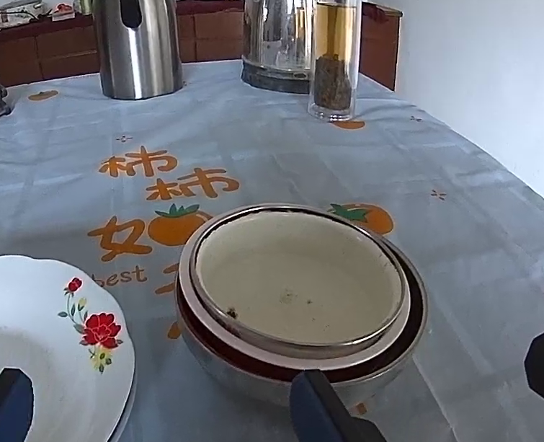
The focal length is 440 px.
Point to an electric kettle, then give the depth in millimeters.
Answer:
[281, 15], 643 millimeters

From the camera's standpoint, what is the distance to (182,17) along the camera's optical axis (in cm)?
212.1

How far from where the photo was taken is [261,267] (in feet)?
0.827

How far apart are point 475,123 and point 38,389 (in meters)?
2.190

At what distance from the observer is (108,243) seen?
330 millimetres

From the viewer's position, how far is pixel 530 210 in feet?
1.416

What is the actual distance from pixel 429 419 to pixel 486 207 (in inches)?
10.73

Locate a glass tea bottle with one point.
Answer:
[335, 40]

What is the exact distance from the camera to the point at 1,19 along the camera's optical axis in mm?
1957

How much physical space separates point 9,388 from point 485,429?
24.1cm

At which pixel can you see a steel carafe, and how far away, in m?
[137,15], 0.537 m

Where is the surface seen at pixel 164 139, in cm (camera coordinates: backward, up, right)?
(-49.9, 9.6, -12.2)

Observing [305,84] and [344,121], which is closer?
[344,121]

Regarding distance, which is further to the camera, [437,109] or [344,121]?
[437,109]

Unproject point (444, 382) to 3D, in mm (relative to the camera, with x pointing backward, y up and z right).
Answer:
(-242, -92, 109)

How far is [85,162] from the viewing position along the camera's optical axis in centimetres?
44.7

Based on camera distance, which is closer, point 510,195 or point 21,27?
point 510,195

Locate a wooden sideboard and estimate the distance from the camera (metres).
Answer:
(47, 51), 1.962 metres

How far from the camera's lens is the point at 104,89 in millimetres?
644

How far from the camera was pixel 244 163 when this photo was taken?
457mm

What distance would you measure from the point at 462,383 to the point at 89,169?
394 millimetres
